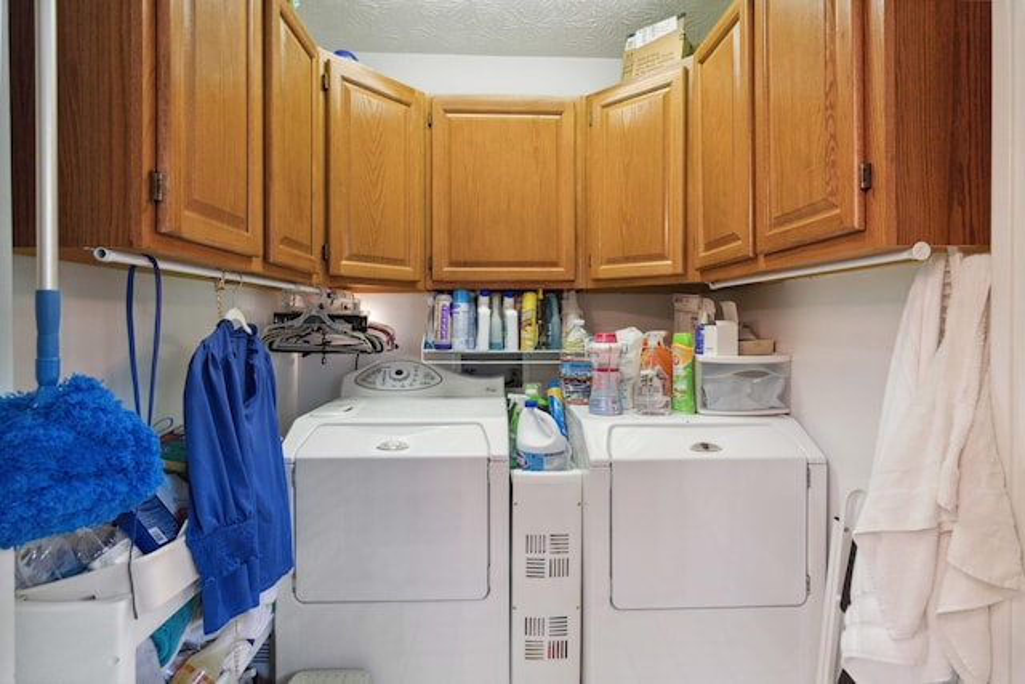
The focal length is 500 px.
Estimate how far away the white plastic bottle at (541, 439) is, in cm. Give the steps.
Edge pixels: (535, 400), (535, 471)
Physical size ~ 24.0 cm
Size in pixels = 471 - 400 = 71 px
Distance = focal length * physical size / size in pixels = 500 * 24.0 / 71 = 169.0 cm
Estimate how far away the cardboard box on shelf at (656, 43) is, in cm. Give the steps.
Edge pixels: (621, 68), (690, 41)
Physical size ~ 29.4 cm
Size in pixels = sqrt((690 - 621)**2 + (68 - 41)**2) = 74 px
Distance = focal length * physical size / size in pixels = 500 * 29.4 / 74 = 198.6 cm
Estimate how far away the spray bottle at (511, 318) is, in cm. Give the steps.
Edge pixels: (509, 292), (512, 352)
Physical size ~ 25.5 cm
Size in pixels = sqrt((512 - 509)**2 + (352 - 292)**2) = 60 px
Distance = focal length * physical size / size in pixels = 500 * 25.5 / 60 = 212.5 cm
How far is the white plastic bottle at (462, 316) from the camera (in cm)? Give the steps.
Edge pixels: (463, 289), (463, 351)
Physical size ~ 26.1 cm
Size in pixels = 351 - 289 = 62 px
Distance = focal length * physical size / size in pixels = 500 * 26.1 / 62 = 210.5 cm
